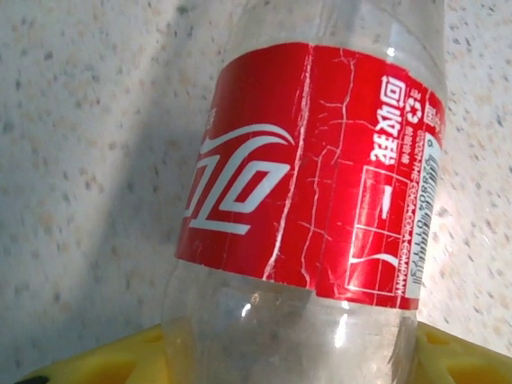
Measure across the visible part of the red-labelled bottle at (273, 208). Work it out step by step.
True size ≈ 5.0 cm
Endpoints: (188, 197), (428, 230)
Size in pixels = √((428 - 188)² + (230 - 197)²) = 242 px
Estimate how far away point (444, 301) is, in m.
0.132
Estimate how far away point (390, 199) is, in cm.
6.4
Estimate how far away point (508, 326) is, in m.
0.136
